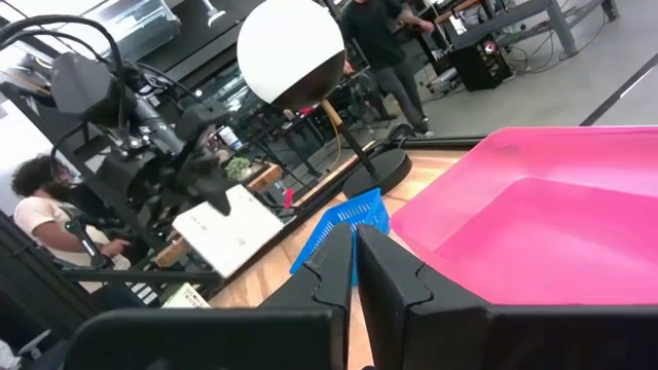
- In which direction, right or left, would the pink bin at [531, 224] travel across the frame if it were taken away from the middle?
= right
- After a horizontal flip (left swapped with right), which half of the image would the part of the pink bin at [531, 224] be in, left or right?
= left
